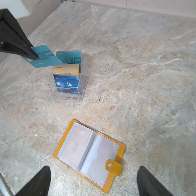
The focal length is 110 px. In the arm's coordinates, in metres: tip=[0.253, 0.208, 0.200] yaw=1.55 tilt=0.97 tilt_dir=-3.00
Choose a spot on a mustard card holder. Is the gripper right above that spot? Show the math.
Mustard card holder: pixel (89, 157)
Spot straight below the gripper: (108, 172)
Gap right in the picture ≈ -0.045 m
Gap up in the picture ≈ 0.032 m
Picture right, in the arm's axes = (cos(yaw), sin(yaw)) = (cos(1.55), sin(1.55)) = (0.021, 1.000)
Picture up, in the arm's axes = (-sin(yaw), cos(yaw)) = (-1.000, 0.021)
Move = gap right × picture right + gap up × picture up = -0.045 × (0.021, 1.000) + 0.032 × (-1.000, 0.021) = (-0.033, -0.044) m
Goal = tip + move = (0.253, 0.208) + (-0.033, -0.044) = (0.220, 0.164) m
Distance to move = √((-0.033)² + (-0.044)²) = 0.055 m
Lined up (within 0.02 m)? 0.055 ≥ 0.02, so no
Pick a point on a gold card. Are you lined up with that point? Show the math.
Gold card: pixel (66, 69)
Spot straight below the gripper: (108, 172)
Gap right in the picture ≈ -0.103 m
Gap up in the picture ≈ 0.259 m
Picture right, in the arm's axes = (cos(yaw), sin(yaw)) = (cos(1.55), sin(1.55)) = (0.021, 1.000)
Picture up, in the arm's axes = (-sin(yaw), cos(yaw)) = (-1.000, 0.021)
Move = gap right × picture right + gap up × picture up = -0.103 × (0.021, 1.000) + 0.259 × (-1.000, 0.021) = (-0.261, -0.098) m
Goal = tip + move = (0.253, 0.208) + (-0.261, -0.098) = (-0.008, 0.110) m
Distance to move = √((-0.261)² + (-0.098)²) = 0.279 m
Lined up (within 0.02 m)? 0.279 ≥ 0.02, so no
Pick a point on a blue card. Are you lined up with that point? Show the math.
Blue card: pixel (66, 83)
Spot straight below the gripper: (108, 172)
Gap right in the picture ≈ -0.109 m
Gap up in the picture ≈ 0.227 m
Picture right, in the arm's axes = (cos(yaw), sin(yaw)) = (cos(1.55), sin(1.55)) = (0.021, 1.000)
Picture up, in the arm's axes = (-sin(yaw), cos(yaw)) = (-1.000, 0.021)
Move = gap right × picture right + gap up × picture up = -0.109 × (0.021, 1.000) + 0.227 × (-1.000, 0.021) = (-0.229, -0.104) m
Goal = tip + move = (0.253, 0.208) + (-0.229, -0.104) = (0.024, 0.104) m
Distance to move = √((-0.229)² + (-0.104)²) = 0.252 m
Lined up (within 0.02 m)? 0.252 ≥ 0.02, so no
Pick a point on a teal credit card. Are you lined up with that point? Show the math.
Teal credit card: pixel (48, 59)
Spot straight below the gripper: (108, 172)
Gap right in the picture ≈ -0.105 m
Gap up in the picture ≈ 0.205 m
Picture right, in the arm's axes = (cos(yaw), sin(yaw)) = (cos(1.55), sin(1.55)) = (0.021, 1.000)
Picture up, in the arm's axes = (-sin(yaw), cos(yaw)) = (-1.000, 0.021)
Move = gap right × picture right + gap up × picture up = -0.105 × (0.021, 1.000) + 0.205 × (-1.000, 0.021) = (-0.207, -0.101) m
Goal = tip + move = (0.253, 0.208) + (-0.207, -0.101) = (0.046, 0.107) m
Distance to move = √((-0.207)² + (-0.101)²) = 0.230 m
Lined up (within 0.02 m)? 0.230 ≥ 0.02, so no
